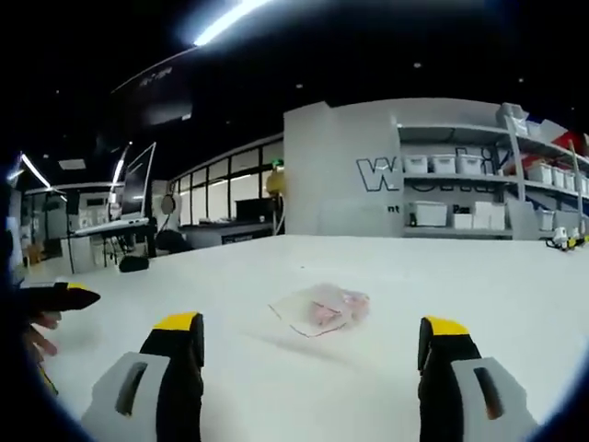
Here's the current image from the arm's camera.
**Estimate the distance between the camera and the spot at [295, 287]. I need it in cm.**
32.3 centimeters

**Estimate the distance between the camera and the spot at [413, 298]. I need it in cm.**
24.3 centimeters

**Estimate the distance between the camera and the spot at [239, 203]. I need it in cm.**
384.2 centimeters

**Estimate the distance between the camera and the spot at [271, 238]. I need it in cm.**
101.2 centimeters

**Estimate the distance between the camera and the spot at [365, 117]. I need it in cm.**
241.1 centimeters

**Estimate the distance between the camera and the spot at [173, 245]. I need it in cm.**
198.8 centimeters

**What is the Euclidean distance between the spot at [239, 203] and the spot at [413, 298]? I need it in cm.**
395.9 centimeters

